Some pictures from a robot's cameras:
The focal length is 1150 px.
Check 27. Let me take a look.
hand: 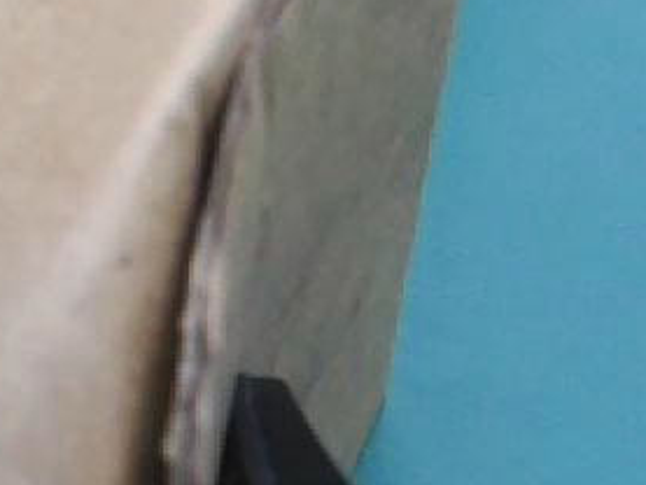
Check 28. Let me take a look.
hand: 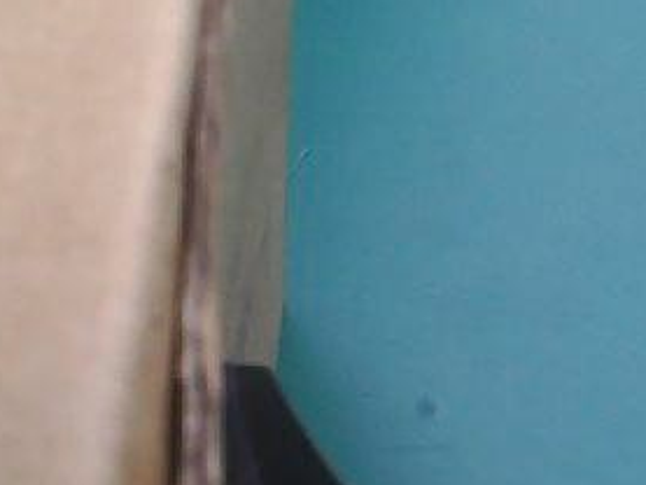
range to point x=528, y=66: 0.27m
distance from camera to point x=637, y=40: 0.27m
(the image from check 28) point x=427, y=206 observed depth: 0.26m
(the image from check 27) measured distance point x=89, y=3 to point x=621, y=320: 0.21m
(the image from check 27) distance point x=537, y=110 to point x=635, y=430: 0.08m
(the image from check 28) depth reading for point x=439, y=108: 0.27m
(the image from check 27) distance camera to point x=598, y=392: 0.27m
